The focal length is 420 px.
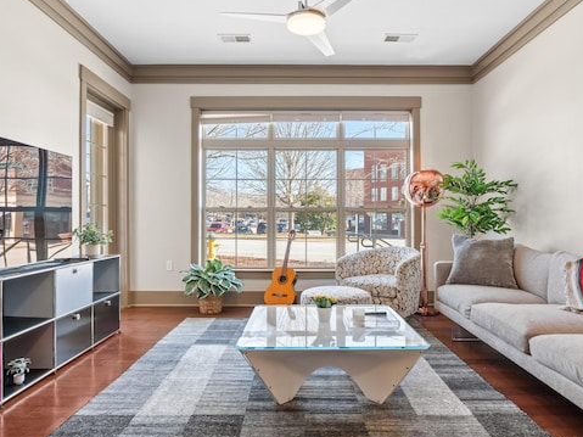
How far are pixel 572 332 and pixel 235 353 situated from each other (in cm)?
226

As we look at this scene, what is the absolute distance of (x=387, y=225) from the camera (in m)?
5.23

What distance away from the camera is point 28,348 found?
2900 mm

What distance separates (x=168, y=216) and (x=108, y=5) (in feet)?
7.56

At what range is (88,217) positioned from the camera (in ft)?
14.7

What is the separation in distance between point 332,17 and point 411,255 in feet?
8.06

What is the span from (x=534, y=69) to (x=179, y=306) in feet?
14.7

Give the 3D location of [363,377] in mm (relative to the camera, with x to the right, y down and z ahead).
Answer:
(396, 876, 2318)

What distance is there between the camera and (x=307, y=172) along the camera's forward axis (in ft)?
17.2

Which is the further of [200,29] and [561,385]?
[200,29]

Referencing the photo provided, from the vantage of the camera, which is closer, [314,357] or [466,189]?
[314,357]

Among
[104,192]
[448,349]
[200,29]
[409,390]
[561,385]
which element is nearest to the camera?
[561,385]

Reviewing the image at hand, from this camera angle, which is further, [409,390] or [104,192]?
[104,192]

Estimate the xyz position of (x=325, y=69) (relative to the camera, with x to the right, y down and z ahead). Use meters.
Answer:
(0.41, -1.76, 5.04)

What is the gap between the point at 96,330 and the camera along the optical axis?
140 inches

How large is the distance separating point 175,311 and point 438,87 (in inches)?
161

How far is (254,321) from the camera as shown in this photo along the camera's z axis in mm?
2745

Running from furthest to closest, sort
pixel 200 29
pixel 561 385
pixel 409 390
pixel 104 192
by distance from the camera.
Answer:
pixel 104 192
pixel 200 29
pixel 409 390
pixel 561 385

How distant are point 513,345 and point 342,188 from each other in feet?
9.86

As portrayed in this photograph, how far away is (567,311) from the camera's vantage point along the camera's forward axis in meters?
2.70

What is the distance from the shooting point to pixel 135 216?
511cm

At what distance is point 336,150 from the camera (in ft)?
17.1

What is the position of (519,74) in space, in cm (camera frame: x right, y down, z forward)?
(225, -142, 413)
